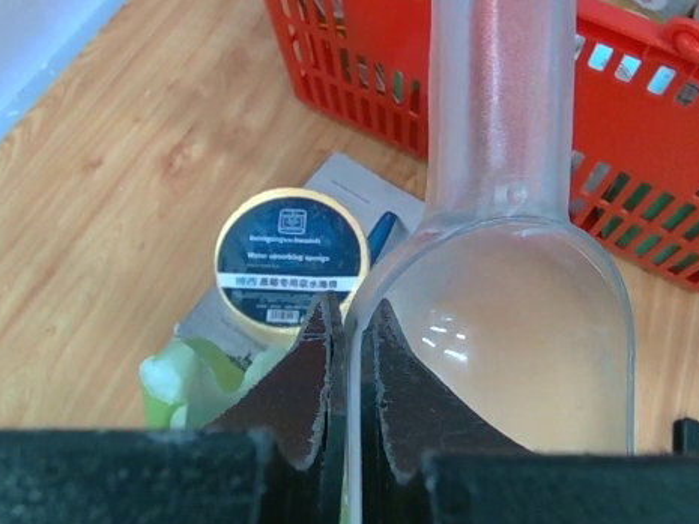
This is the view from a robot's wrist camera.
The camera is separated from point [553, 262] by 13 centimeters.
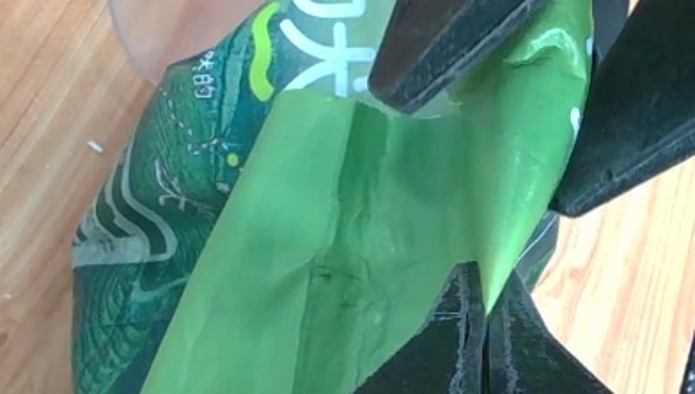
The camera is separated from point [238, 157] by 19 centimeters.
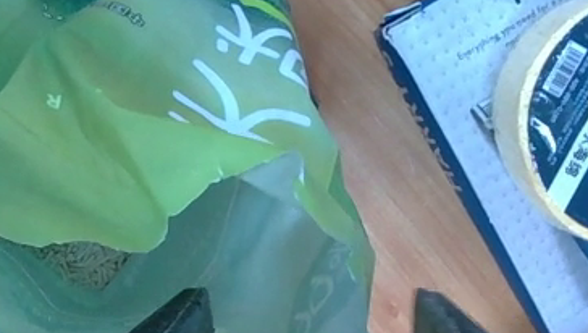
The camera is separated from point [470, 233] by 35 centimeters.
